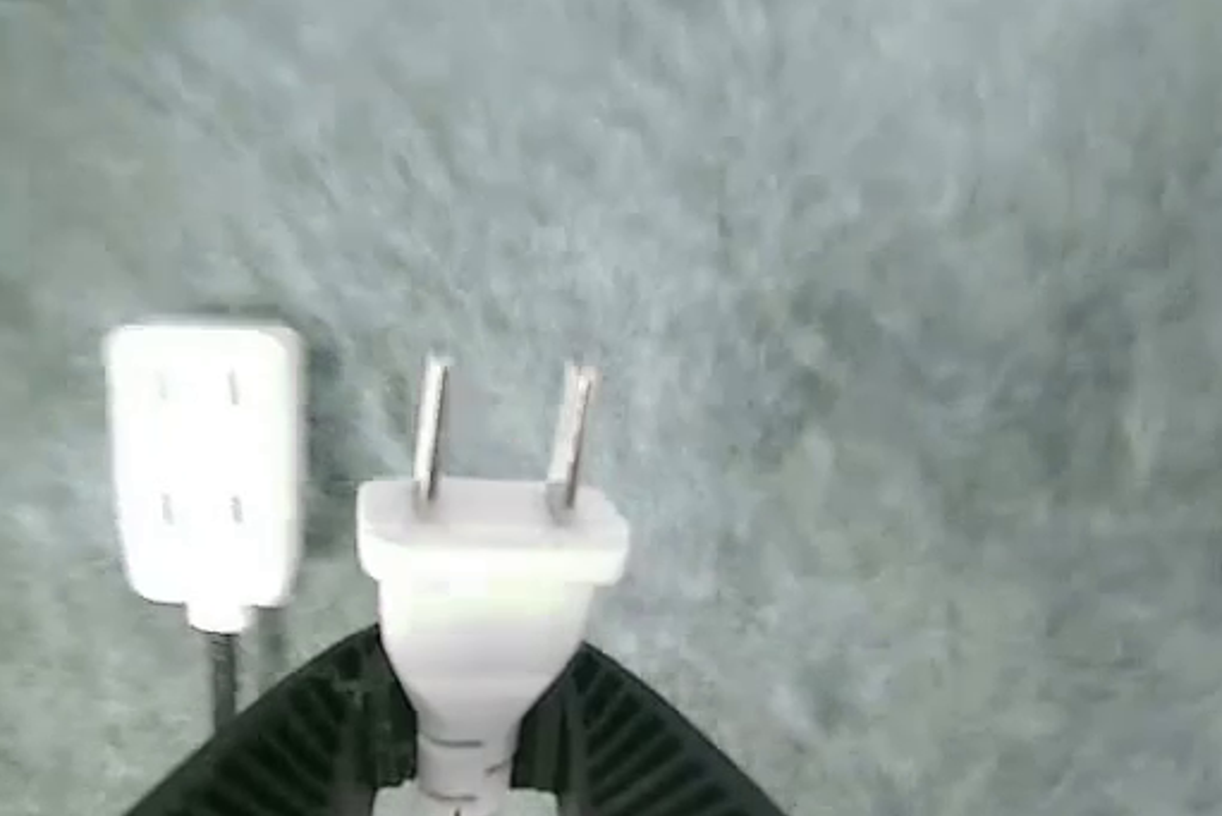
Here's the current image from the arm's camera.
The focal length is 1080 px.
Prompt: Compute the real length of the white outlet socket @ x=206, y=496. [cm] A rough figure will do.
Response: That's around 6 centimeters.

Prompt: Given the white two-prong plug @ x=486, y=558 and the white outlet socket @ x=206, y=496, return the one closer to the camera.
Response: the white two-prong plug

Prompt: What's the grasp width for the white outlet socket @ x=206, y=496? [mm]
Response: About 32 millimeters.

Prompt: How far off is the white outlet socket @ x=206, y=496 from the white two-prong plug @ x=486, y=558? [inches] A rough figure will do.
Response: The distance is about 4 inches.

